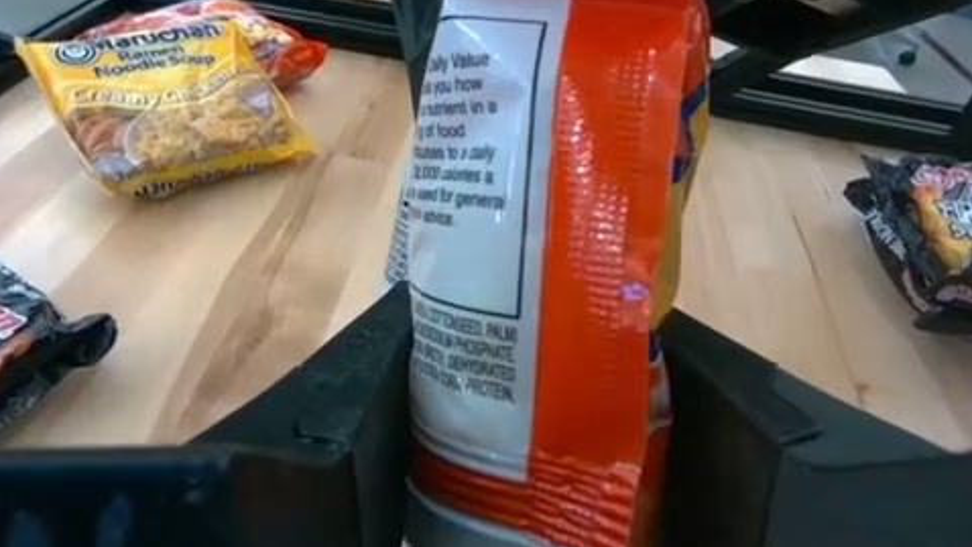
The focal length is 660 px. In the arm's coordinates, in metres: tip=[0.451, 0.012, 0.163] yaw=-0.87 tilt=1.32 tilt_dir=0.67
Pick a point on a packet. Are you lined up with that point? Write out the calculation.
Packet: at (566, 173)
Spot straight below the gripper: (520, 312)
Gap right in the image ≈ -0.003 m
Gap up in the image ≈ -0.016 m (measured parallel to the ground, though from here the point appears above the landing spot)
Image right, in the arm's axes = (cos(yaw), sin(yaw)) = (cos(-0.87), sin(-0.87)) = (0.645, -0.764)
Image up, in the arm's axes = (-sin(yaw), cos(yaw)) = (0.764, 0.645)
Move = gap right · image right + gap up · image up = -0.003 · (0.645, -0.764) + (-0.016) · (0.764, 0.645) = (-0.014, -0.008) m
Target = tip + move = (0.451, 0.012) + (-0.014, -0.008) = (0.437, 0.004) m
Distance to move = √((-0.014)² + (-0.008)²) = 0.016 m
Lined up (within 0.02 m)? 0.016 < 0.02, so yes
